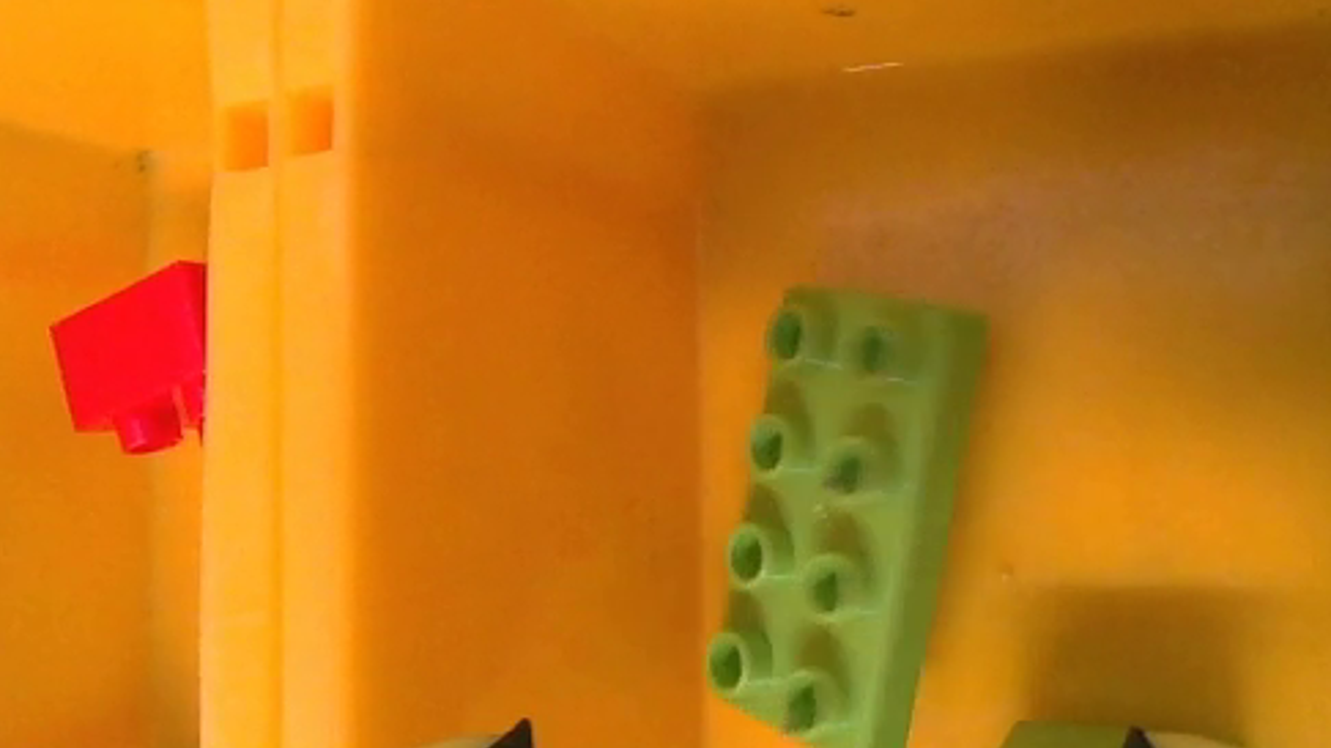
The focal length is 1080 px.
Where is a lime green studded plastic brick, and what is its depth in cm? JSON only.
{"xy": [861, 426], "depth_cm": 15.7}
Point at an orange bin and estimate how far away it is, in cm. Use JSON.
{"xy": [1239, 53], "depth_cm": 15.1}
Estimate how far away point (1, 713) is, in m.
0.188
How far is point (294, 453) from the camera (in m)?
0.109
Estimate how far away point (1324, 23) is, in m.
0.142
